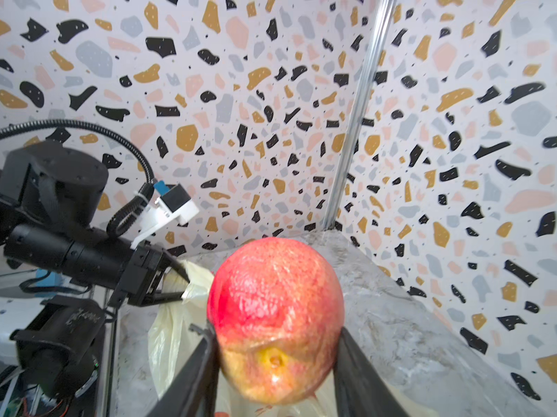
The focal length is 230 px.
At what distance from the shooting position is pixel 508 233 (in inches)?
19.51

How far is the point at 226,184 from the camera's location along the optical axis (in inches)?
27.37

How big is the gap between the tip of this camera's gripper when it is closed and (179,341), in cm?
22.5

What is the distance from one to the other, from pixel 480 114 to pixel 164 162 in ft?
2.444

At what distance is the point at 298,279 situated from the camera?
0.085m

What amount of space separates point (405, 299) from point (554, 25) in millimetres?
604

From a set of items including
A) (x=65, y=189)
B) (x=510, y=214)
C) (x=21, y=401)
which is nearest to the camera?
(x=65, y=189)

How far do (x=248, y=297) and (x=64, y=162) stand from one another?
246 mm

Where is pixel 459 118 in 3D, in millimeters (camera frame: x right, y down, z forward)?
(425, -197, 550)

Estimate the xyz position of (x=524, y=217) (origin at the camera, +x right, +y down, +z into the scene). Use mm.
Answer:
(494, 17, 472)

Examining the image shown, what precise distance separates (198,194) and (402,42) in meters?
0.694

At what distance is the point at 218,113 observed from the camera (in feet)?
1.982

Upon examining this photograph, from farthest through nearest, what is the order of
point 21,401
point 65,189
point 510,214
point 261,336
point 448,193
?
point 448,193
point 510,214
point 21,401
point 65,189
point 261,336

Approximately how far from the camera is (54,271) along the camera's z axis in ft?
0.817

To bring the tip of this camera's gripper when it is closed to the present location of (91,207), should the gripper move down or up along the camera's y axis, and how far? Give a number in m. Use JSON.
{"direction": "up", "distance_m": 0.051}

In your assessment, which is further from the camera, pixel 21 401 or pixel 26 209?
pixel 21 401

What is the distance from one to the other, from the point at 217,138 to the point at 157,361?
50.0cm

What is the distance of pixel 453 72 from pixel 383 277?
529 millimetres

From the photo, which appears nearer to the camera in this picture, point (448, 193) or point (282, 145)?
point (448, 193)

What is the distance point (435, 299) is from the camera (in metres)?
0.633

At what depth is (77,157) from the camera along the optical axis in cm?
23.3

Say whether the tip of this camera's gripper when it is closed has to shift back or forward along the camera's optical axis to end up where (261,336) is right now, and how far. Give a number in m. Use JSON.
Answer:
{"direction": "back", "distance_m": 0.020}

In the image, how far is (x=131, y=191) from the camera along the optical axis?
0.585 m

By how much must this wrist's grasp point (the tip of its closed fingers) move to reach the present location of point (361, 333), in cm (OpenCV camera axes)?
(18.7, 21.5, 43.8)

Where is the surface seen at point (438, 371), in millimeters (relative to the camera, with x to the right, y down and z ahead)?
(330, 315, 486)

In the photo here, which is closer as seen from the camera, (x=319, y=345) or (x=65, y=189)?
(x=319, y=345)

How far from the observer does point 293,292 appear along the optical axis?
0.081 metres
